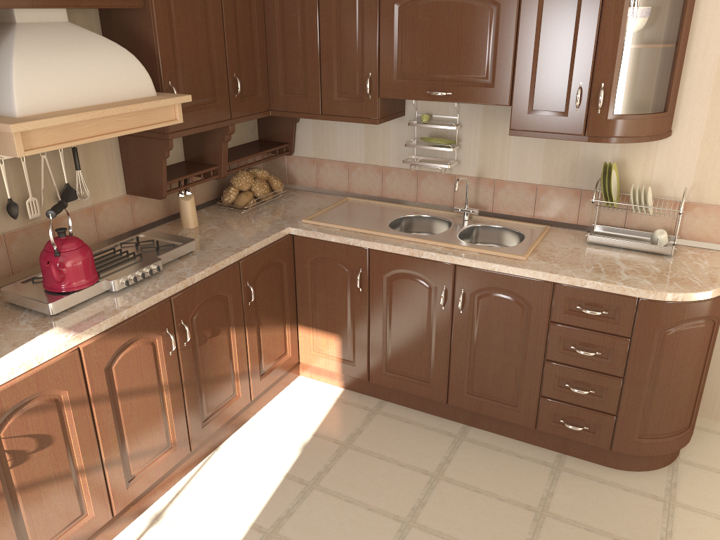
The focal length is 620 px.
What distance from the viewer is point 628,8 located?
226cm

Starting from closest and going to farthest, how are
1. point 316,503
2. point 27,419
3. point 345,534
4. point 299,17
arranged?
point 27,419, point 345,534, point 316,503, point 299,17

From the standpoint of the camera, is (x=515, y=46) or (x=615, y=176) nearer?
(x=515, y=46)

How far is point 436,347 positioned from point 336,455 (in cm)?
64

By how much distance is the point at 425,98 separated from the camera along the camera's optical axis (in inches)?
107

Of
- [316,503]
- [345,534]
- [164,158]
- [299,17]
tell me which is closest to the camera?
[345,534]

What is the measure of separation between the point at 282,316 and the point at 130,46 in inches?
52.9

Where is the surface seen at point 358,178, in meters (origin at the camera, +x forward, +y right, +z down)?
(3.36, -0.01, -0.49)

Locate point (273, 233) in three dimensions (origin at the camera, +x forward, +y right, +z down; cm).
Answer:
(285, -40, -17)

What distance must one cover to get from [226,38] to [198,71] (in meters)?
0.23

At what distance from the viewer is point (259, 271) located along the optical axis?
2775 mm

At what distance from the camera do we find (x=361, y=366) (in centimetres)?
303

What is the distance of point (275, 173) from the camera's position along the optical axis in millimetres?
3607

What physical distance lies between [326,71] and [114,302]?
1.44 meters

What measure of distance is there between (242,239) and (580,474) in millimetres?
1753

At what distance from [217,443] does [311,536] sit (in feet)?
2.21

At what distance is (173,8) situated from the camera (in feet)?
8.06

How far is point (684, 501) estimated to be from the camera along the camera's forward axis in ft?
7.99

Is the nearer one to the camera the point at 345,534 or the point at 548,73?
the point at 345,534

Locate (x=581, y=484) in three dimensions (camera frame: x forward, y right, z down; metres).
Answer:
(2.53, 0.90, 0.87)

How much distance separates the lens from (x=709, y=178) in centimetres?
258

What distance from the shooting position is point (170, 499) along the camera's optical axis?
2457mm

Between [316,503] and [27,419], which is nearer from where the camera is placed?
[27,419]
